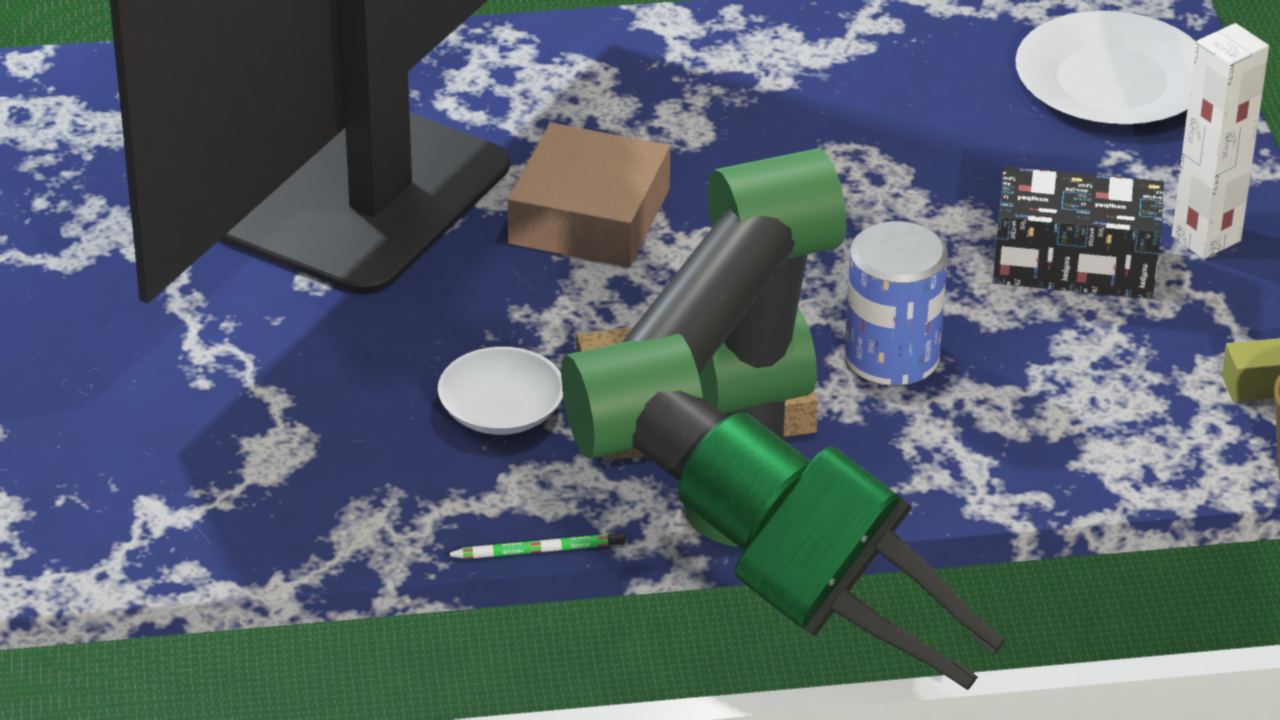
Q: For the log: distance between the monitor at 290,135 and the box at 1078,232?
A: Approximately 0.62m.
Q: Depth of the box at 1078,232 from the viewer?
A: Approximately 2.89m.
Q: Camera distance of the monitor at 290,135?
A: Approximately 2.87m.
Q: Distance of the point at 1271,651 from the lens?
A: Approximately 2.36m.
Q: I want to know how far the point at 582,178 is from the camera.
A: Approximately 2.96m.
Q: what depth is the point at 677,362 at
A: Approximately 2.38m.
